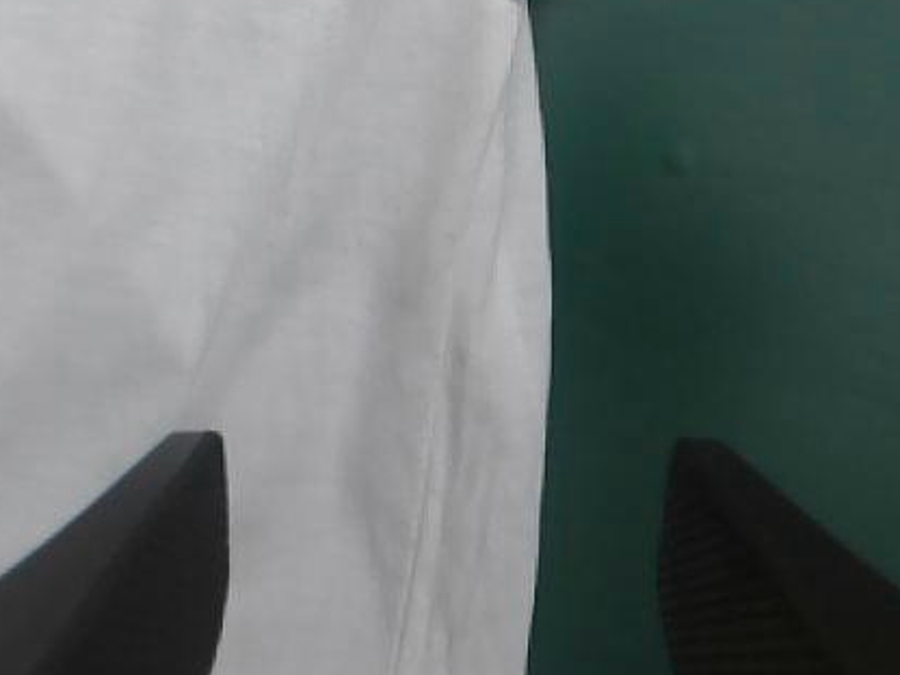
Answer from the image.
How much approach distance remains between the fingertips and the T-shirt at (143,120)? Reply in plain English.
Moving straight along its axis, the tool tip reaches the level of the T-shirt after 11.1cm.
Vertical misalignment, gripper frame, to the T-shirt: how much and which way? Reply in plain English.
In the gripper frame, the vertical correction needed to align with the T-shirt is 1.7cm up.
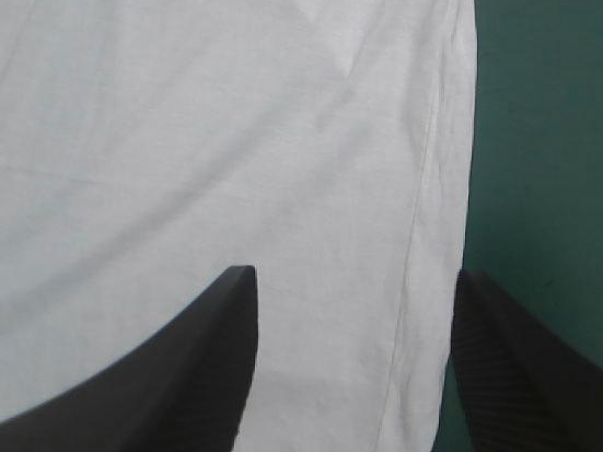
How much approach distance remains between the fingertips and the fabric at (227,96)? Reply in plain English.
Moving straight along its axis, the tool tip reaches the level of the fabric at (227,96) after 21.7cm.
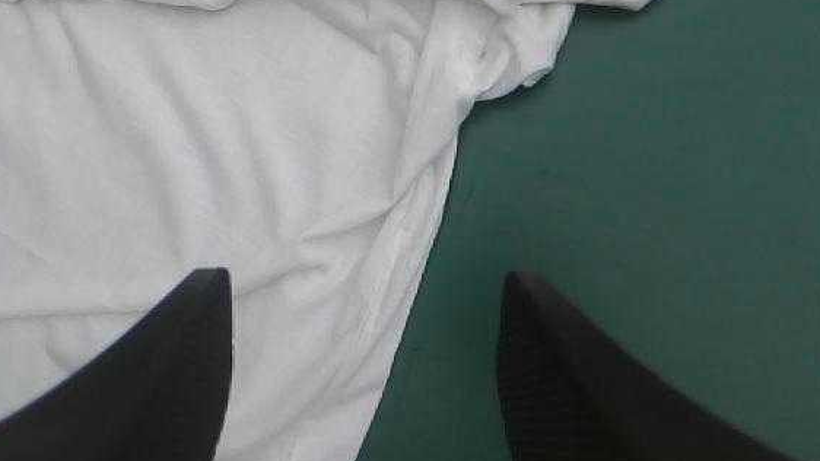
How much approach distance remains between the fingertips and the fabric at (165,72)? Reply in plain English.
Moving straight along its axis, the tool tip reaches the level of the fabric at (165,72) after 28.2cm.
